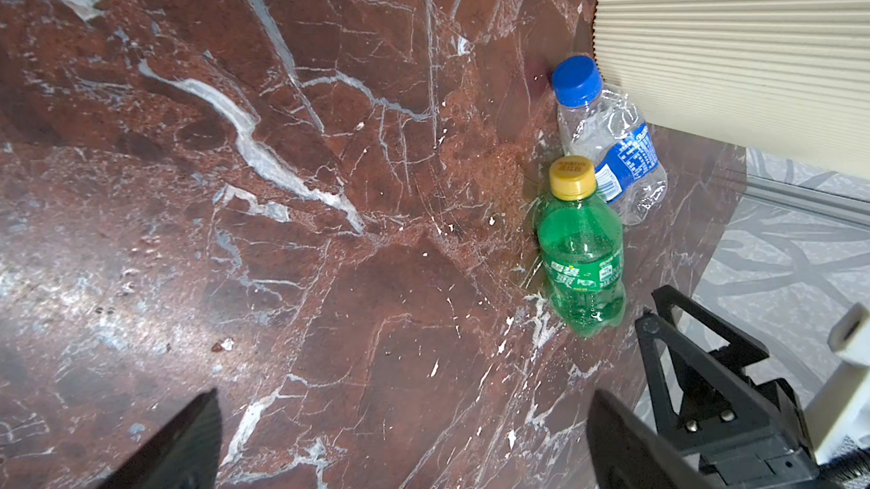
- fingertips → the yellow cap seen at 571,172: 23.1 centimeters.
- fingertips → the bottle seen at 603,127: 27.3 centimeters.
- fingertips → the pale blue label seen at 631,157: 29.3 centimeters.
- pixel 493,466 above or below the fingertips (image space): Below.
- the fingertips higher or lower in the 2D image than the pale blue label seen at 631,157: Lower.
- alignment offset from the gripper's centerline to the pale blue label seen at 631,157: Right 18.1 centimeters and down 3.6 centimeters.
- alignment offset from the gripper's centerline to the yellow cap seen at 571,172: Right 12.1 centimeters and down 3.2 centimeters.
